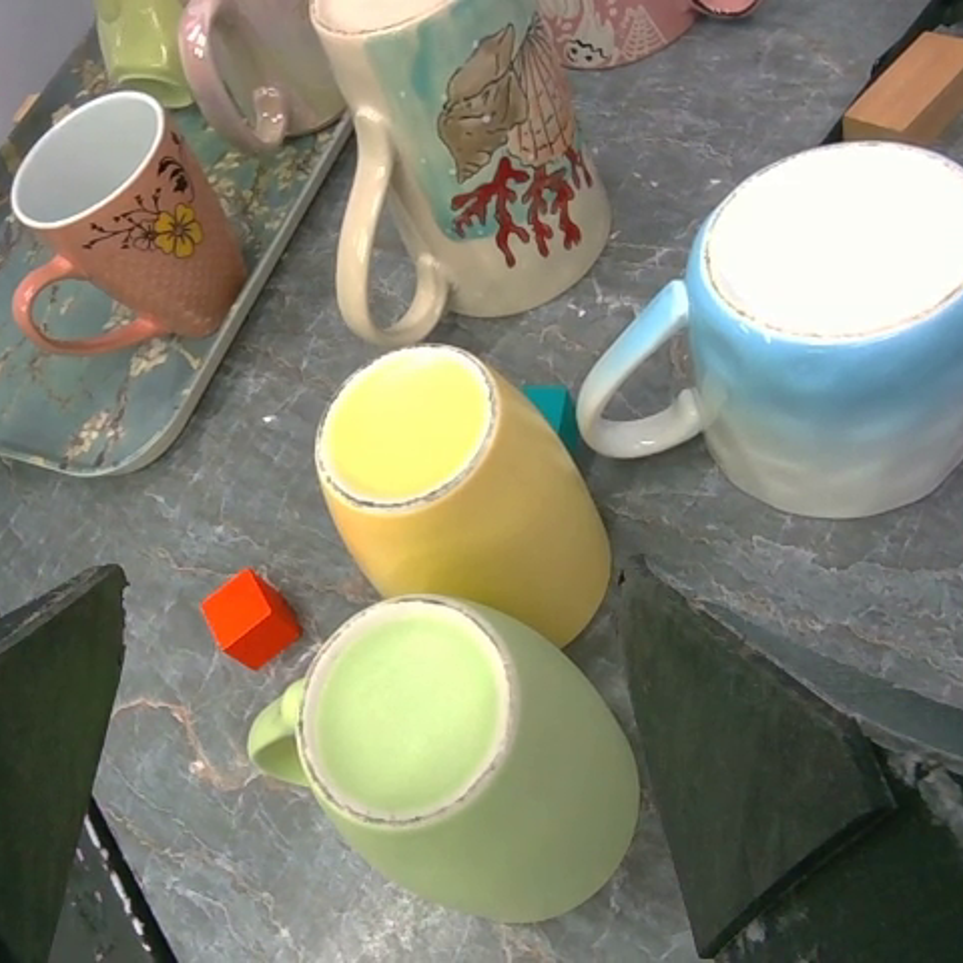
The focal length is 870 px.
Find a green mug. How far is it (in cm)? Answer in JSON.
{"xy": [444, 733], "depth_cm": 19.9}
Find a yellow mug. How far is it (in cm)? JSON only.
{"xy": [456, 496], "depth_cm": 23.2}
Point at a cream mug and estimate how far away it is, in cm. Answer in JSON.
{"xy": [444, 65], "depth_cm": 29.2}
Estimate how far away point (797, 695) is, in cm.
8.8
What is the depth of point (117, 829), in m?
0.339
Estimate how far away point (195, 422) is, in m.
0.433
